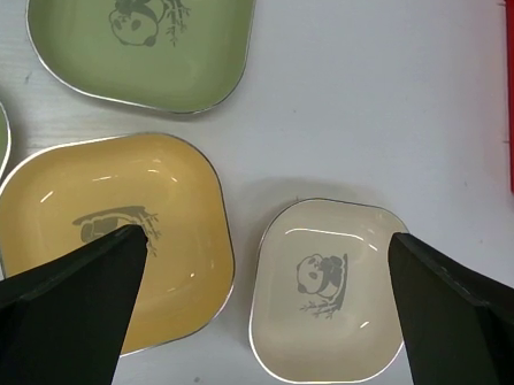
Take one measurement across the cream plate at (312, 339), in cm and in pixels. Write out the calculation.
Physical span: about 14.7 cm
Edge pixels: (324, 384), (328, 200)
Apparent span = sqrt((328 - 324)^2 + (384 - 200)^2) = 184 px
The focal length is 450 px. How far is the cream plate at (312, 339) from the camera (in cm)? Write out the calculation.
Depth = focal length * physical span / apparent span = 450 * 14.7 / 184 = 36.0 cm
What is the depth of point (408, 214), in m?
0.423
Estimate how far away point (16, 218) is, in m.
0.285
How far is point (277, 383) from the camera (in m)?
0.374
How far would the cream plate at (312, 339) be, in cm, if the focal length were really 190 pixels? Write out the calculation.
Depth = focal length * physical span / apparent span = 190 * 14.7 / 184 = 15.2 cm
